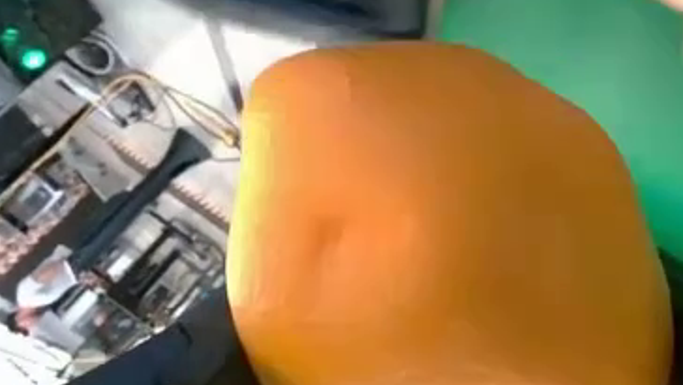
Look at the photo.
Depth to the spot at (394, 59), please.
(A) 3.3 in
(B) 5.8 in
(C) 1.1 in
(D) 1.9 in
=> A
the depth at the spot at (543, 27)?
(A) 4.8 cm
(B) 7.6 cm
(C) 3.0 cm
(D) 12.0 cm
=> D
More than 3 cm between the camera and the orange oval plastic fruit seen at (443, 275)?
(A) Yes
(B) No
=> A
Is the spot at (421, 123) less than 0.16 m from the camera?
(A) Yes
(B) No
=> A
